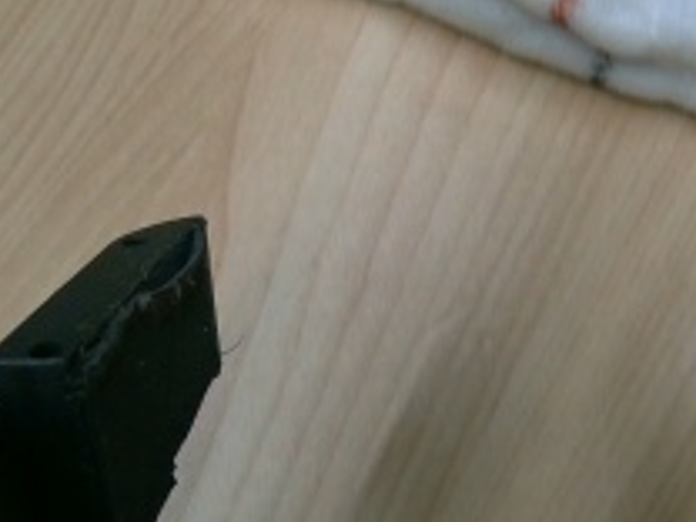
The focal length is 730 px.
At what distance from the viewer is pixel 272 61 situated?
0.550ft

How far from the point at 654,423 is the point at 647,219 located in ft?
0.123

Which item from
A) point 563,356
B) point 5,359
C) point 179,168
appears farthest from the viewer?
point 179,168

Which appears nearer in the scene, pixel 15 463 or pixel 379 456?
pixel 15 463

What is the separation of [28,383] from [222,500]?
0.071 metres

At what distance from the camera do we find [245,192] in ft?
0.514

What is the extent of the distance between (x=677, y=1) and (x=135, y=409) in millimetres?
110

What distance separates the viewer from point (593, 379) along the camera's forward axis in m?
0.121

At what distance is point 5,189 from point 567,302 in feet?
0.424

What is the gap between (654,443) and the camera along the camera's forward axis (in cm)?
11.5

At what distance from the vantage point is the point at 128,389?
3.08 inches

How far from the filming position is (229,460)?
13.5cm

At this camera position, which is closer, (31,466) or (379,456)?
(31,466)

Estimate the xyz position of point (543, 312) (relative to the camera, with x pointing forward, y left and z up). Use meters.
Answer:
(0.128, -0.035, -0.009)

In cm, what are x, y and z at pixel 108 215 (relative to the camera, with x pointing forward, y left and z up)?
(16.4, 5.1, 1.0)

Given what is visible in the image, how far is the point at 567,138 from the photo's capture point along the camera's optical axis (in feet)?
0.459

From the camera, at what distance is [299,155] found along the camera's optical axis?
156mm

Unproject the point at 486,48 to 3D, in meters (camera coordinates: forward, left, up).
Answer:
(0.153, -0.030, 0.045)

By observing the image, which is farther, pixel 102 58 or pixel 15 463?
pixel 102 58

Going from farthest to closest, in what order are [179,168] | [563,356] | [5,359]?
[179,168]
[563,356]
[5,359]

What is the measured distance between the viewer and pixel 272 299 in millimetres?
145
